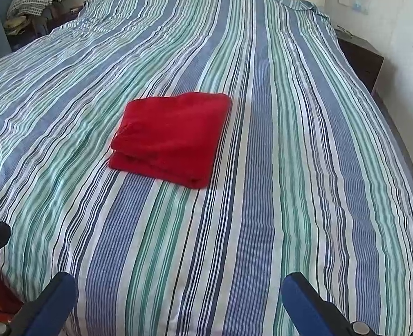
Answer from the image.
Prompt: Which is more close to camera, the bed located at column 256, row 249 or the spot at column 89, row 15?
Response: bed located at column 256, row 249

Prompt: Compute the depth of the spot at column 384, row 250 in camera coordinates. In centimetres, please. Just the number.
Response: 34.0

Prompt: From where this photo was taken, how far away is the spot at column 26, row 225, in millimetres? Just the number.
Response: 342

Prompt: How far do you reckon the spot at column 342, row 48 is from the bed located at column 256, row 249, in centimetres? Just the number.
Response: 161.6

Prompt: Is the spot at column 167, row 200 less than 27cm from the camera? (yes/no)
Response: No.

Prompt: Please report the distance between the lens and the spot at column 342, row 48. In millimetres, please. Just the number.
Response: 1362

